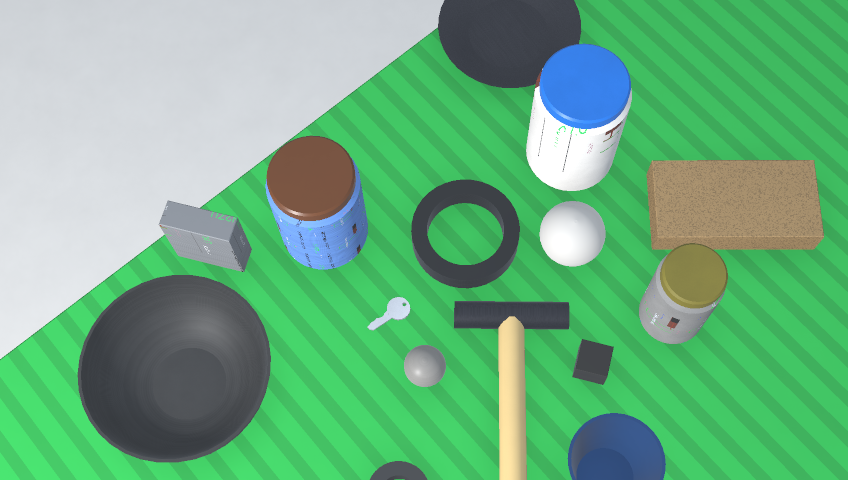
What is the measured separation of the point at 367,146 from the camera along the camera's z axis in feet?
3.891

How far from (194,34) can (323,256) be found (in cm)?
102.9

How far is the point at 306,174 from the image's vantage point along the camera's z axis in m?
1.025

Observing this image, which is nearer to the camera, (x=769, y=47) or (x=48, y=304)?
(x=769, y=47)

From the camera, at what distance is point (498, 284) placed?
3.702 ft

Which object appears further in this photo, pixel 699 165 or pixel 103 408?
pixel 699 165

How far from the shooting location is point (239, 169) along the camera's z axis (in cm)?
190.8

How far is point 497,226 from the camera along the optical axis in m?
1.151

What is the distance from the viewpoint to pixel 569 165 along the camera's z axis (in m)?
1.101

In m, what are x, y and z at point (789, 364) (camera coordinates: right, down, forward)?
(0.350, 0.119, 1.094)

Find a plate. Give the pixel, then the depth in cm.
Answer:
(506, 37), 122.5 cm

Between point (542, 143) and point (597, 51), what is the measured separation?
0.103 metres

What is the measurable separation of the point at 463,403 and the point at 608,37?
431mm

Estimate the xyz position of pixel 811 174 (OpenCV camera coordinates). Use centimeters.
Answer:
(38.2, -6.5, 112.7)

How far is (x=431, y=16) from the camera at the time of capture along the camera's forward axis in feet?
6.590

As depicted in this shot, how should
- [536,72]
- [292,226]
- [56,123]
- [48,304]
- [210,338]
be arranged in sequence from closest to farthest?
[292,226], [210,338], [536,72], [48,304], [56,123]

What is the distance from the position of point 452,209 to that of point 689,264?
262 mm

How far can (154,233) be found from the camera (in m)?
1.869

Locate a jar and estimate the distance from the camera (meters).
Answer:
(578, 116), 1.026 meters
